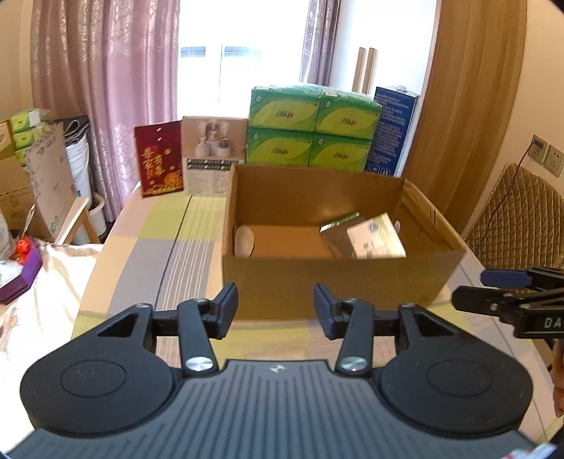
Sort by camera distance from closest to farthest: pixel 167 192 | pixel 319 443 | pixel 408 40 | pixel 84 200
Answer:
pixel 319 443 → pixel 167 192 → pixel 408 40 → pixel 84 200

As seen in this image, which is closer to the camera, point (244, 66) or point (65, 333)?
point (65, 333)

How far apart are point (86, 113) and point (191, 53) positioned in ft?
2.315

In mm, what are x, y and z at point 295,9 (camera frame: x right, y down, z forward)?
(106, -1252, 1149)

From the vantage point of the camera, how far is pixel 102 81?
1.036m

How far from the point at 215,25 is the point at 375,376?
1679 millimetres

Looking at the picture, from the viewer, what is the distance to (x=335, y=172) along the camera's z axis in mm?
450

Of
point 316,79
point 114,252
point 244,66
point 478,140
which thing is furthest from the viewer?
point 244,66

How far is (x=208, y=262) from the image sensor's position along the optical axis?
1.375 feet

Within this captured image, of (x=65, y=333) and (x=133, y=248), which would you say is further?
(x=65, y=333)

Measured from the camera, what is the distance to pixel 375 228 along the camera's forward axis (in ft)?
1.283

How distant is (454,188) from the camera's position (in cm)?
83.9

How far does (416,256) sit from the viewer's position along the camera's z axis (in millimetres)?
289

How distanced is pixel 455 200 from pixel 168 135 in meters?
1.023

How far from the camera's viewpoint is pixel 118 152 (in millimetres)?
1301

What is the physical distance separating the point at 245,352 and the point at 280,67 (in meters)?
1.560

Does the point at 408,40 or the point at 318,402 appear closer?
the point at 318,402

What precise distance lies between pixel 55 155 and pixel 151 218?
83.8cm

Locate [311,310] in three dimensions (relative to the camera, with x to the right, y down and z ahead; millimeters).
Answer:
(45, 114, 336)

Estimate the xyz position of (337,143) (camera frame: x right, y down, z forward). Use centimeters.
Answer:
(12.6, -16.9, 52.3)

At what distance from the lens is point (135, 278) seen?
36.8 centimetres

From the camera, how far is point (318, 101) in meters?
0.460

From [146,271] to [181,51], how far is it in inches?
55.72
